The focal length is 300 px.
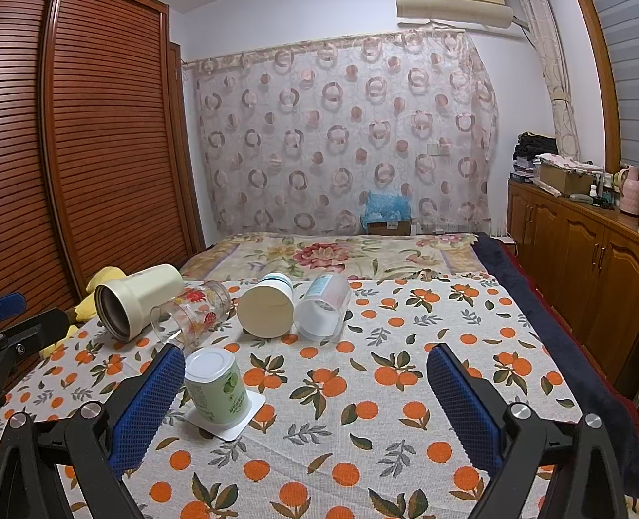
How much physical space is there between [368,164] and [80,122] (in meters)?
1.836

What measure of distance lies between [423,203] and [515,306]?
6.153ft

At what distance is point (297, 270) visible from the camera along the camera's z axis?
1242 millimetres

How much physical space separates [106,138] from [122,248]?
1.461ft

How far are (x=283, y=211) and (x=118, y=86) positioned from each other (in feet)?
5.195

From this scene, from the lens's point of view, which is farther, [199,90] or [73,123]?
[199,90]

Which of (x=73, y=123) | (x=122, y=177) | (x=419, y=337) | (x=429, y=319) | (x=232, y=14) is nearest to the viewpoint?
(x=419, y=337)

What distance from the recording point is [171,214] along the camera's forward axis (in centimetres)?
131.6

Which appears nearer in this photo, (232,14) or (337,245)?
(337,245)

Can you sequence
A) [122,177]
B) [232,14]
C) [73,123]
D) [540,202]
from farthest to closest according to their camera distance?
[232,14] → [540,202] → [122,177] → [73,123]

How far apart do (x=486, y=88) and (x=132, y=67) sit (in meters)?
2.203

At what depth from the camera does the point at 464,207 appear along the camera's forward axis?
2.019m

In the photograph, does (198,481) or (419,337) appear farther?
(419,337)

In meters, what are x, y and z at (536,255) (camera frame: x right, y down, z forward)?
(1.393, -0.032, 1.558)

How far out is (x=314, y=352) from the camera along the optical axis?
328 millimetres

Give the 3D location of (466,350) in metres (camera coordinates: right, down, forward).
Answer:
(0.167, 0.101, 0.299)

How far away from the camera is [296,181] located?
222.7 centimetres

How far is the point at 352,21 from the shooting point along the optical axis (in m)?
1.699

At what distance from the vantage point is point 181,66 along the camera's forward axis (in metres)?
1.956

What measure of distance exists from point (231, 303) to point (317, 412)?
22.4 centimetres

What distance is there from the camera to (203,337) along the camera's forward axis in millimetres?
369

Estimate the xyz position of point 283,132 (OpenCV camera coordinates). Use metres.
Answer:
(-0.265, -0.952, 2.104)

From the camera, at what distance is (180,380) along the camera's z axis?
0.100 metres
